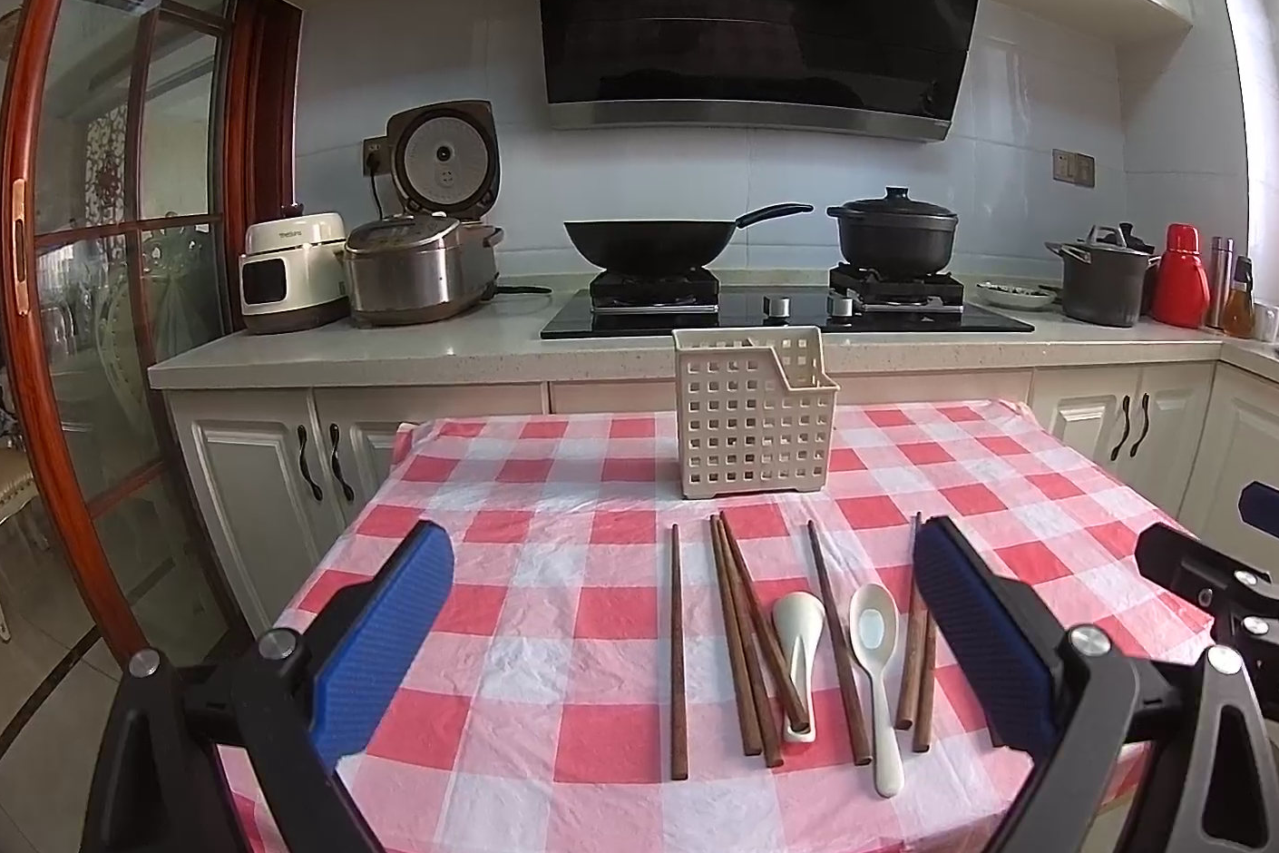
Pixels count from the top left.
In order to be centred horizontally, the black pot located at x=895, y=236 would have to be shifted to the left.
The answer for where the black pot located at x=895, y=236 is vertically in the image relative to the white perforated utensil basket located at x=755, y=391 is up.
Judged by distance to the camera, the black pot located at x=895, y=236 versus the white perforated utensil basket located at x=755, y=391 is farther.
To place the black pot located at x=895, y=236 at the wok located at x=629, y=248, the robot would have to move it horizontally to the left in the image.
